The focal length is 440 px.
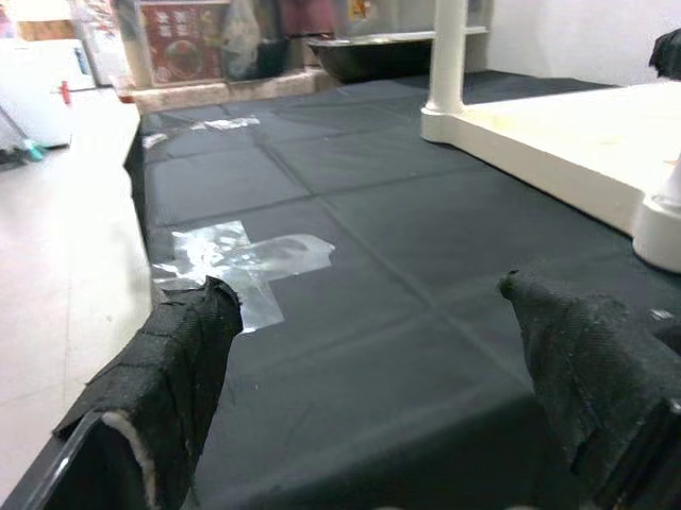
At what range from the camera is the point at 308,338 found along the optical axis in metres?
0.229

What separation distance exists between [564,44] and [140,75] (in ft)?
3.325

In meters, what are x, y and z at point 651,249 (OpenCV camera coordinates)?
(0.200, 0.000, 0.271)

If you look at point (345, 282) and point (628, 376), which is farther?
point (345, 282)

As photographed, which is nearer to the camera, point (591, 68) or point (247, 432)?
point (247, 432)

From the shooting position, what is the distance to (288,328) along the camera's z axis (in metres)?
0.237

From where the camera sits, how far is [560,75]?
918mm

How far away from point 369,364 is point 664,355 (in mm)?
155

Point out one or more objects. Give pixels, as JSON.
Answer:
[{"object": "upturned cream tabletop", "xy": [575, 138]}]

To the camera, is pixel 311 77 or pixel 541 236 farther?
pixel 311 77

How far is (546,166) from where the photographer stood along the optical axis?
0.383m

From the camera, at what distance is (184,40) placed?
1095mm

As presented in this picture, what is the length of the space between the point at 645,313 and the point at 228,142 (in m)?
0.505

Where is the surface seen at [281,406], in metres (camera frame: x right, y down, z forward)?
(-0.027, 0.070, 0.190)

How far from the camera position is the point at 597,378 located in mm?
69

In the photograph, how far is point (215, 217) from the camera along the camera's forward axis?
37.3cm

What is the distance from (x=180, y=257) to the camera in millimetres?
313

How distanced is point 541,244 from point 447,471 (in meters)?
0.187
